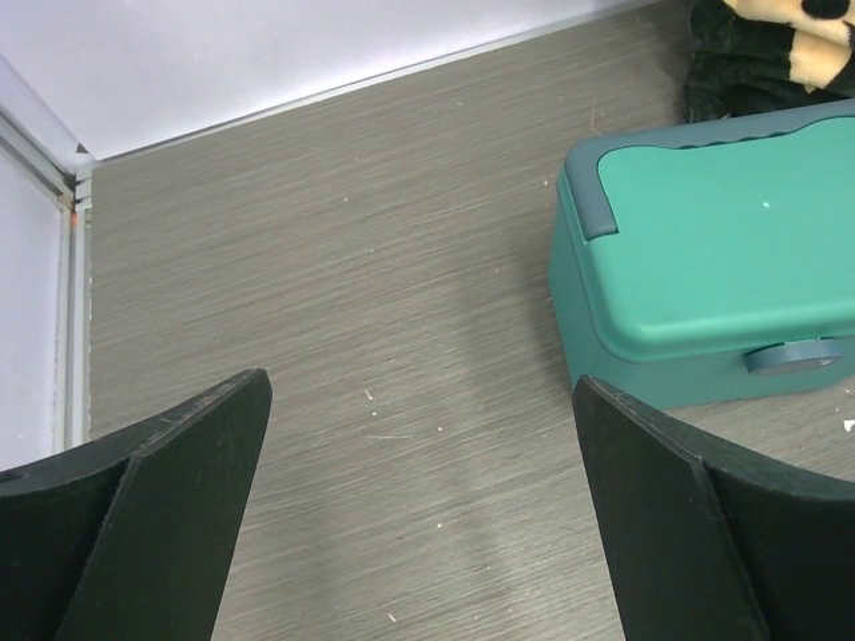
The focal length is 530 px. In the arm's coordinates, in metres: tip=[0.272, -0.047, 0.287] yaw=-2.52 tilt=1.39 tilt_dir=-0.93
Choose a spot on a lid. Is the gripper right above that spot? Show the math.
Lid: pixel (728, 254)
Going straight down, the gripper lands at: (464, 522)
Offset right in the image: about 0.158 m
Offset up in the image: about 0.116 m
Image right, in the arm's axes = (cos(yaw), sin(yaw)) = (cos(-2.52), sin(-2.52)) = (-0.813, -0.582)
Image up, in the arm's axes = (-sin(yaw), cos(yaw)) = (0.582, -0.813)
Move = offset right * image right + offset up * image up = 0.158 * (-0.813, -0.582) + 0.116 * (0.582, -0.813) = (-0.061, -0.186) m
Goal = tip + move = (0.272, -0.047) + (-0.061, -0.186) = (0.211, -0.233) m
Distance to move = sqrt((-0.061)^2 + (-0.186)^2) = 0.196 m
Lined up (within 0.02 m)? 0.196 >= 0.02, so no
